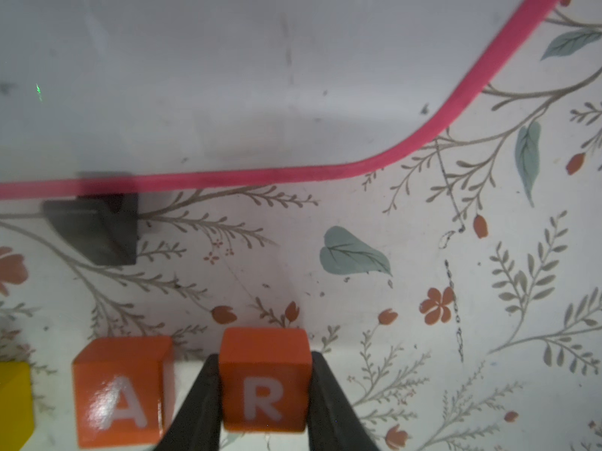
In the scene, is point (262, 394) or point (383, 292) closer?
point (262, 394)

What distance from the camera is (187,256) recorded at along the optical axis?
0.09 meters

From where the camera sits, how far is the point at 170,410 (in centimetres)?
8.9

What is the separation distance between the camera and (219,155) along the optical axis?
2.76 inches

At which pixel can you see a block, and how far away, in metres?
[123,394], 0.078 metres

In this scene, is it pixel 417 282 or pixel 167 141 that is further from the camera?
pixel 417 282

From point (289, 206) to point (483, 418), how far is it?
134mm

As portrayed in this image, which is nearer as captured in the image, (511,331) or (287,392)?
(287,392)

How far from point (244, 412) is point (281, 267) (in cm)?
4.9

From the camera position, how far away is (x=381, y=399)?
0.394 feet

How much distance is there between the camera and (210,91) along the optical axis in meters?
0.06

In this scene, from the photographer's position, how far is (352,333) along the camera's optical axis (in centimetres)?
11.3

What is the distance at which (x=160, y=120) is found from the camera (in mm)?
60

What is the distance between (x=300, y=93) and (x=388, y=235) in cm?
7.0

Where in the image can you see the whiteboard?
(200,181)

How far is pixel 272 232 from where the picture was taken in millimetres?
101

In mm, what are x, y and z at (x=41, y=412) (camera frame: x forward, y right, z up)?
(88, -103, -70)

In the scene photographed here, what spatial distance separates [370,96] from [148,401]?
0.367ft

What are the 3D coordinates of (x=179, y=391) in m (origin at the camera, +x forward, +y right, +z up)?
(0.099, -0.050, -0.064)
